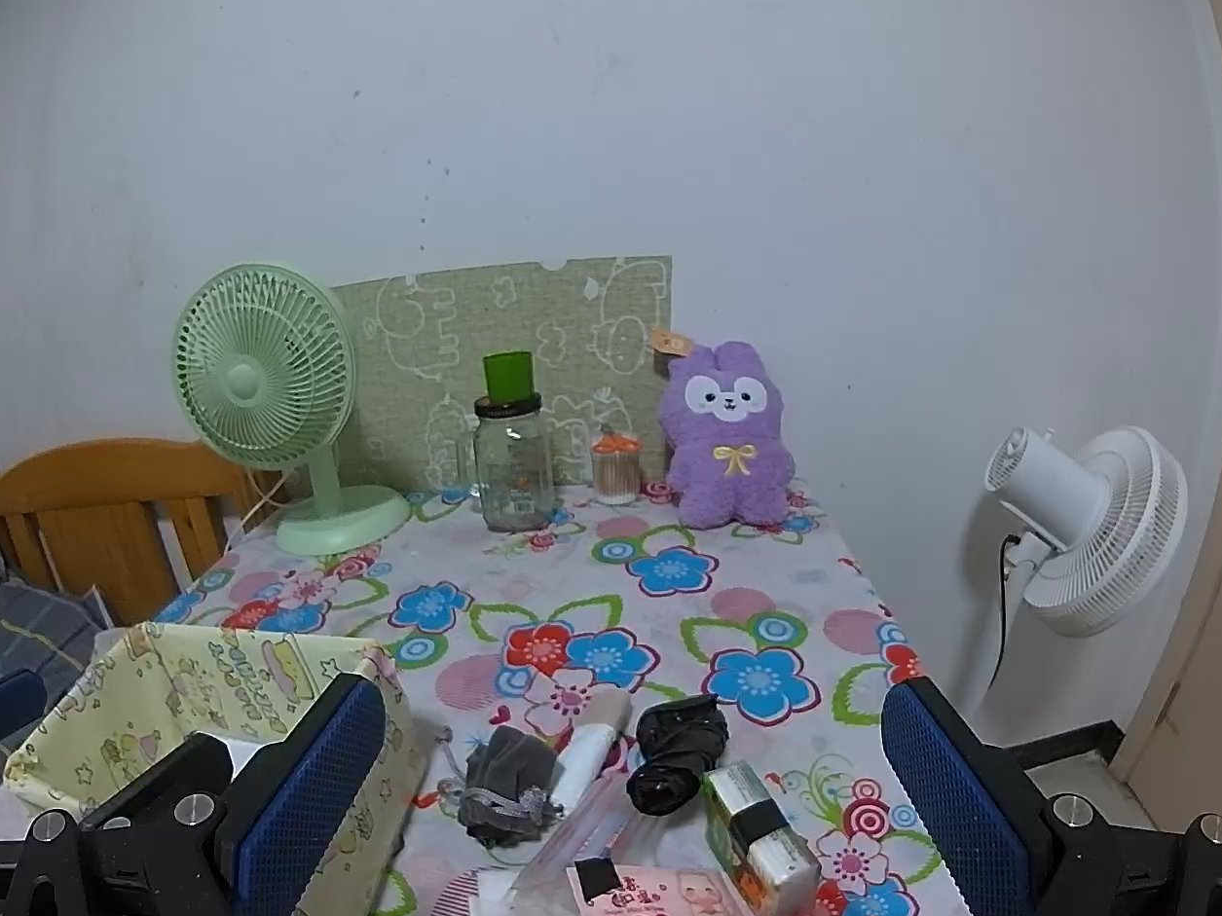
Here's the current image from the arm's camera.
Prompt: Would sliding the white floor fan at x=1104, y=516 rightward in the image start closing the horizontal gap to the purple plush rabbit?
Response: no

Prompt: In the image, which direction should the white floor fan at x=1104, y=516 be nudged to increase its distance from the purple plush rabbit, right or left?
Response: right

